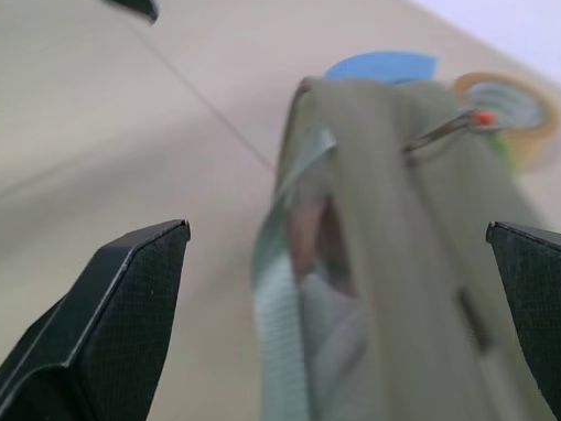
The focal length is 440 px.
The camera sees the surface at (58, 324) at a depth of 6.2cm.
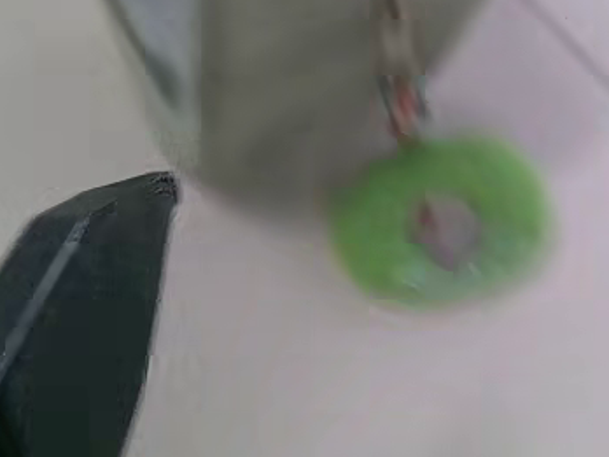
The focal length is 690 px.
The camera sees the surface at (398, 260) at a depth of 25.0cm.
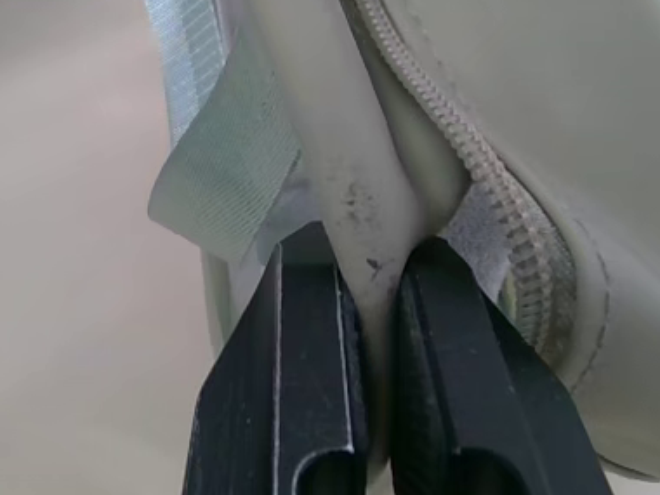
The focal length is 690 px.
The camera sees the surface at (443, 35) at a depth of 9.3cm.
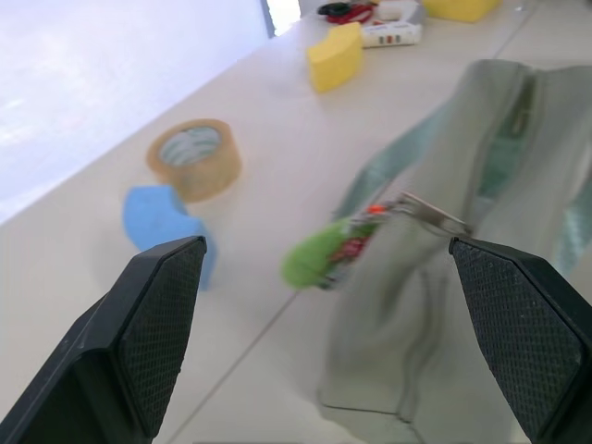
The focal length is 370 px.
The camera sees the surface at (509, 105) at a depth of 20.3cm.
